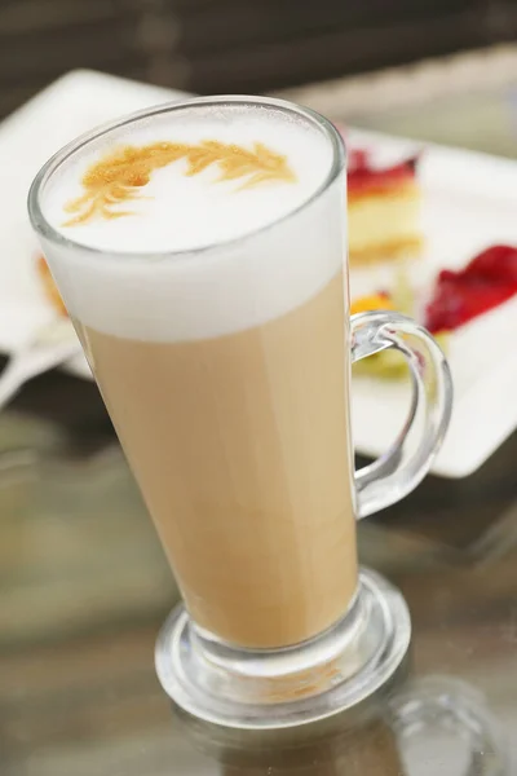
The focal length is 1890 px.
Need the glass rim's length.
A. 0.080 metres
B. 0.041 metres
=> A.
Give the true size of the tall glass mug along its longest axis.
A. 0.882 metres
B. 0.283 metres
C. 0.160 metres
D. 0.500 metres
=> C.
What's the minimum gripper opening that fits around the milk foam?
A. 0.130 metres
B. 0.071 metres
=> B.
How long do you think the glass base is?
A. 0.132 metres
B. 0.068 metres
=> B.
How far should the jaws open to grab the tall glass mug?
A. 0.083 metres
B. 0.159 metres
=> A.
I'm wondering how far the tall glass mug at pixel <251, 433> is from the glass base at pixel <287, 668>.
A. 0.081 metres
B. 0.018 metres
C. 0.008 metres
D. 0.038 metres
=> A.
